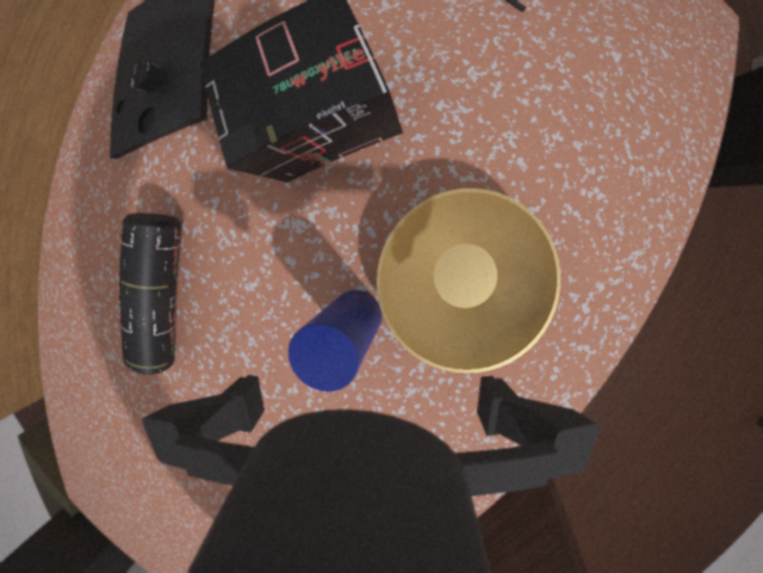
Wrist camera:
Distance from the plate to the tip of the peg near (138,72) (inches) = 0.9
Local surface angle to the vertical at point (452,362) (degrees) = 35
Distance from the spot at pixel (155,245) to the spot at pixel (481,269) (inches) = 9.4
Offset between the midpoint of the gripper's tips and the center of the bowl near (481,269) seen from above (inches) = 2.3
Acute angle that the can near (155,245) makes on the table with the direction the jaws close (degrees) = 75
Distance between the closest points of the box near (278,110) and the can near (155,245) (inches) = 3.7
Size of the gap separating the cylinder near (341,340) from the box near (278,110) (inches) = 3.5
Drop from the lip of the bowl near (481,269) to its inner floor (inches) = 1.3
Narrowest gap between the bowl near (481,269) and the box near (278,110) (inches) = 2.0
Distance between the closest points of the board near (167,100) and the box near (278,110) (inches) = 2.1
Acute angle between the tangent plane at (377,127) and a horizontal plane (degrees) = 90
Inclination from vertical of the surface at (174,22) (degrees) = 90
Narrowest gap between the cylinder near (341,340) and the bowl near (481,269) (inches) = 0.3
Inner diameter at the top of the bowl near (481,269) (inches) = 4.2
